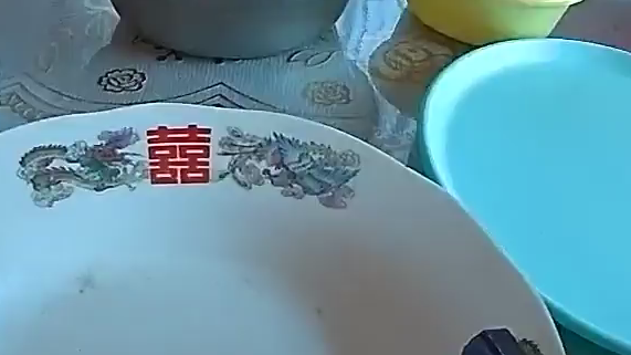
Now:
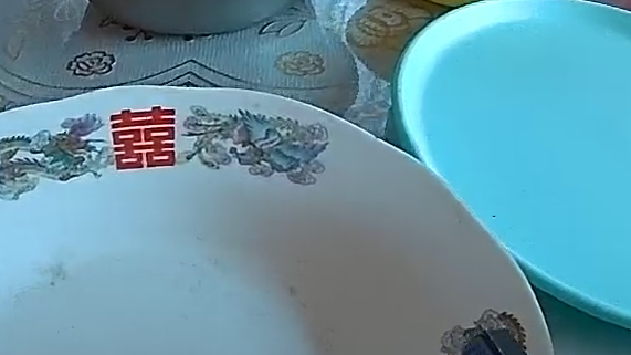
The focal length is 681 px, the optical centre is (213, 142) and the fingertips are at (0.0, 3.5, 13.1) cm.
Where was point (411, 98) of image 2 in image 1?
[436, 132]
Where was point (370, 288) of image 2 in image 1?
[395, 311]
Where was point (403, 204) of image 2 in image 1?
[432, 232]
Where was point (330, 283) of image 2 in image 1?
[355, 306]
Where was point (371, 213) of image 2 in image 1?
[400, 240]
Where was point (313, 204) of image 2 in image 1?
[343, 228]
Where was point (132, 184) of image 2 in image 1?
[165, 198]
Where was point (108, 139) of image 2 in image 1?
[144, 154]
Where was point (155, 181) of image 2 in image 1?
[188, 198]
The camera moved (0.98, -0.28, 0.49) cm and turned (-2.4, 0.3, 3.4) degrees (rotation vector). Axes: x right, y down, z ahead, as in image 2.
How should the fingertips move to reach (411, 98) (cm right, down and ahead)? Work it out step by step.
Match in image 1: (436, 132)
Lens distortion: too large to triangulate
Estimated depth ≈ 25.5 cm
Right of the camera ≈ 7.6 cm
Down from the camera ≈ -1.7 cm
From the fingertips = (right, down, depth) − fingertips = (7.6, -1.7, 25.5) − (0.0, 3.5, 13.1) = (7.6, -5.2, 12.4) cm
Between the fingers? no
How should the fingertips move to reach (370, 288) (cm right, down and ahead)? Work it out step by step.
Match in image 1: (395, 311)
Lens distortion: too large to triangulate
Estimated depth ≈ 17.9 cm
Right of the camera ≈ 4.3 cm
Down from the camera ≈ 4.0 cm
From the fingertips = (right, down, depth) − fingertips = (4.3, 4.0, 17.9) − (0.0, 3.5, 13.1) = (4.3, 0.5, 4.8) cm
Between the fingers? no
